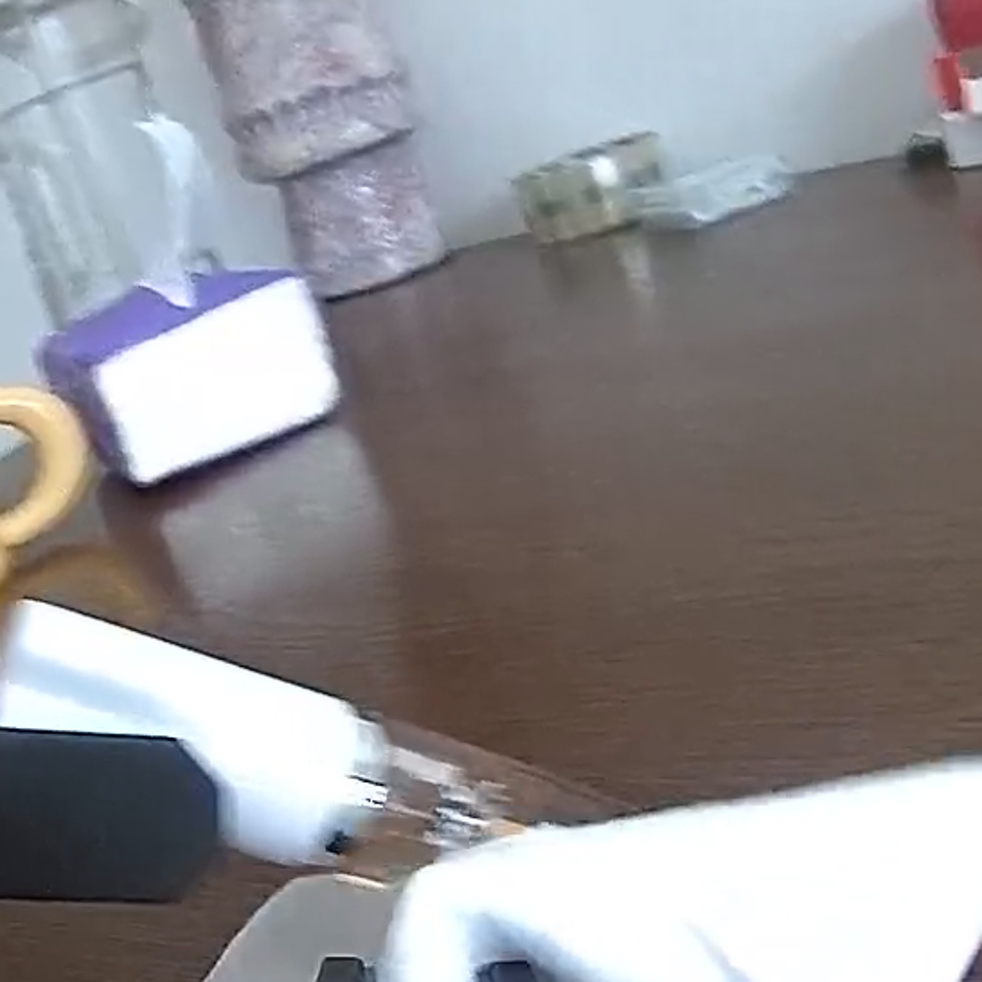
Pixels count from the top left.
Input: Trimming one side off the image so that the tissue box near (175, 387) is cut out, which side goes, the left or right?
Output: Left.
Input: Which way should a virtual pan shift the view, right or left, so that the tissue box near (175, 387) drifts toward the edge?
Output: Right.
Input: In a depth image where larger numbers mean farther from the camera, which would have the larger value, the flower vase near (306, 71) or the matt white plastic cap near (295, 759)?
Output: The flower vase.
Input: With x increasing rightward, is the step dx from the image centre to the flower vase positive?
Output: No.
